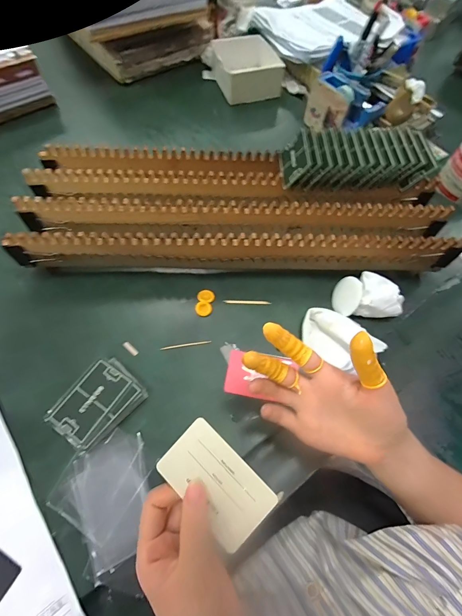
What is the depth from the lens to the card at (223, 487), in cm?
22.9
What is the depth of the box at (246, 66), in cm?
63.8
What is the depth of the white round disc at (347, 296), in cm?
39.2
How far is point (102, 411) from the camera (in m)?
0.336
